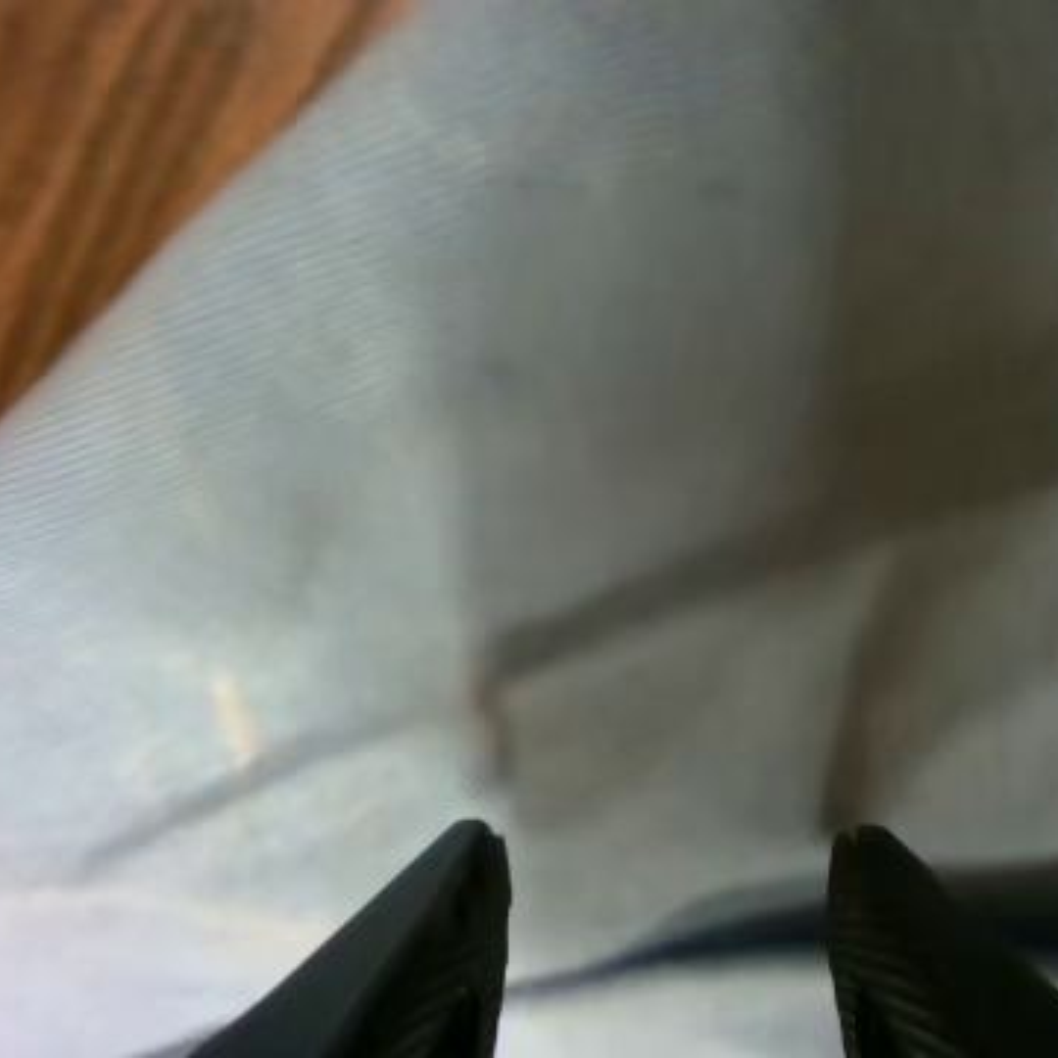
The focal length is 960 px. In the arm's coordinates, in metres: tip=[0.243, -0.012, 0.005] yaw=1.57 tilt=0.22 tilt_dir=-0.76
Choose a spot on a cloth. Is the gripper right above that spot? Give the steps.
Cloth: pixel (812, 415)
Spot straight below the gripper: (684, 759)
Offset right in the image ~ 0.011 m
Offset up in the image ~ 0.044 m
Image right, in the arm's axes = (cos(yaw), sin(yaw)) = (cos(1.57), sin(1.57)) = (0.001, 1.000)
Image up, in the arm's axes = (-sin(yaw), cos(yaw)) = (-1.000, 0.001)
Move = offset right * image right + offset up * image up = 0.011 * (0.001, 1.000) + 0.044 * (-1.000, 0.001) = (-0.044, 0.011) m
Goal = tip + move = (0.243, -0.012) + (-0.044, 0.011) = (0.199, -0.001) m
Length of the move = sqrt((-0.044)**2 + 0.011**2) = 0.045 m
Lined up (within 0.02 m)? 0.045 >= 0.02, so no
